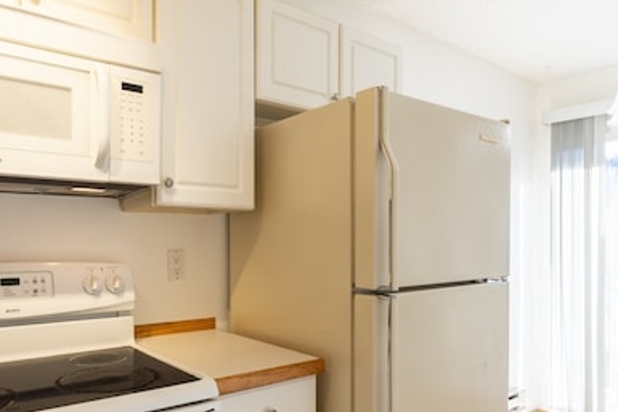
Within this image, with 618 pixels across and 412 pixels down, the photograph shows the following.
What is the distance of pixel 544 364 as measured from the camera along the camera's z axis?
12.6 feet

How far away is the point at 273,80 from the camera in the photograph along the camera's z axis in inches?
74.7

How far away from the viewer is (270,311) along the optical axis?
1.82 m

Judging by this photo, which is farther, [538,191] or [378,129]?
[538,191]

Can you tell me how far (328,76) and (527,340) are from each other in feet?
9.21

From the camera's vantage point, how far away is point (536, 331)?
388 cm

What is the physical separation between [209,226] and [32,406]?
112 centimetres

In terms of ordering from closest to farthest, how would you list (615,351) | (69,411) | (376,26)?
1. (69,411)
2. (376,26)
3. (615,351)

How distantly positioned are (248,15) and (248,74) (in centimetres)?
21

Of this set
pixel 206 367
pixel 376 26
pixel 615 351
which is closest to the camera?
pixel 206 367

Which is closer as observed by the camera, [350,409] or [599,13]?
[350,409]

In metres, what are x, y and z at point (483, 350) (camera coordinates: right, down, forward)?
(0.62, 0.52, 1.79)

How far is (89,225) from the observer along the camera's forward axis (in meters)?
1.71

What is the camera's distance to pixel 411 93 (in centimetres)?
305

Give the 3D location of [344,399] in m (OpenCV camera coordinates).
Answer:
(0.11, 0.62, 1.52)

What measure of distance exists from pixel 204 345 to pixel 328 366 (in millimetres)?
469

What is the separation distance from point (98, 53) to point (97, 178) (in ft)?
1.17

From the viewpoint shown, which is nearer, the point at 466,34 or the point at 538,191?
the point at 466,34

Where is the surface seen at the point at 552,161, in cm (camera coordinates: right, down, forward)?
(178, -31, 390)

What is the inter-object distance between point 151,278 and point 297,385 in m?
0.74

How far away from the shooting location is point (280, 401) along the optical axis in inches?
57.3

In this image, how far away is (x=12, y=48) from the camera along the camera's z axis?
4.09ft

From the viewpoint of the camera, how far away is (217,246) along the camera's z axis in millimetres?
2061
